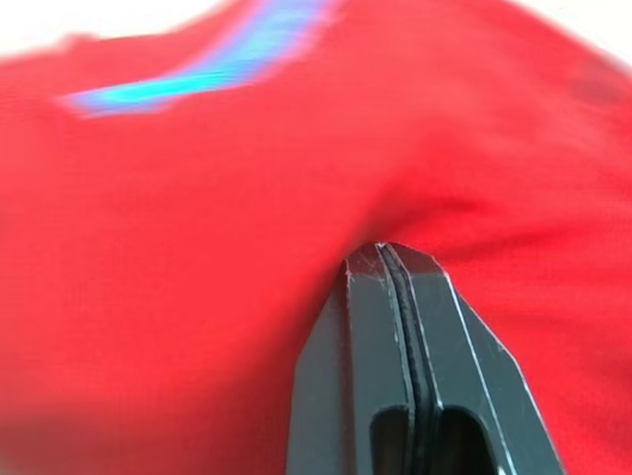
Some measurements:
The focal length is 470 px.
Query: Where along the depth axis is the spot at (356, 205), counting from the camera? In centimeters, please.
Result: 9.2
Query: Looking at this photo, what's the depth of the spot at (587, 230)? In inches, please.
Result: 4.1
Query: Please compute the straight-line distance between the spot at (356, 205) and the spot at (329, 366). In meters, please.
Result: 0.038
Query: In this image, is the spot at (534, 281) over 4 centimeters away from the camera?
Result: yes
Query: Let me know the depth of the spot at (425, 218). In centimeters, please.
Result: 9.9
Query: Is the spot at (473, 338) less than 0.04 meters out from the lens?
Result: no
